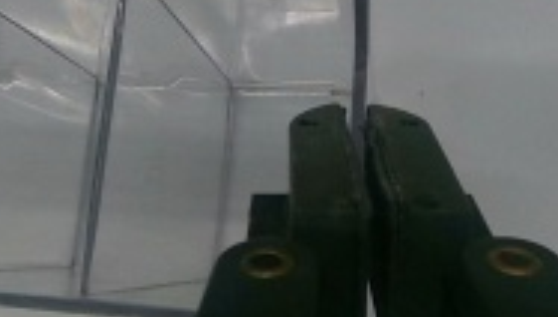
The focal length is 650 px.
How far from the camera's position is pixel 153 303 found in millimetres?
185

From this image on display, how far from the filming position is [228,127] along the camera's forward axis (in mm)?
191

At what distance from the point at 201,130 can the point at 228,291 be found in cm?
12.6

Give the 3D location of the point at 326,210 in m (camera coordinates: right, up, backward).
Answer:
(0.006, -0.006, -0.079)

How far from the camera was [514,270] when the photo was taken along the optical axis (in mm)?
71

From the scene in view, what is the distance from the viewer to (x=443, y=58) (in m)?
0.185

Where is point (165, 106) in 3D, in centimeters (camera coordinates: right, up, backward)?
(-3.4, 1.6, -19.5)

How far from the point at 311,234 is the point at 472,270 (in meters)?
0.019

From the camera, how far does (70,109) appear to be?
20.1 cm

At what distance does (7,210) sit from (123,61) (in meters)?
0.057

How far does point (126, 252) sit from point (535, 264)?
0.138 meters

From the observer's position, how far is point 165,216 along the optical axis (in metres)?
0.189

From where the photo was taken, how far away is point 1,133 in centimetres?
20.4

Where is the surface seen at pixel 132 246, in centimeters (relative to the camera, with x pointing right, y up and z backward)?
(-4.2, -2.5, -18.9)

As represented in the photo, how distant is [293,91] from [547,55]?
7.3 cm

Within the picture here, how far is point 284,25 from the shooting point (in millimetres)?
191

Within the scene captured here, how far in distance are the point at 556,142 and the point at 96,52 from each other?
0.453ft

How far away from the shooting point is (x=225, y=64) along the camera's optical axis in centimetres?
19.4
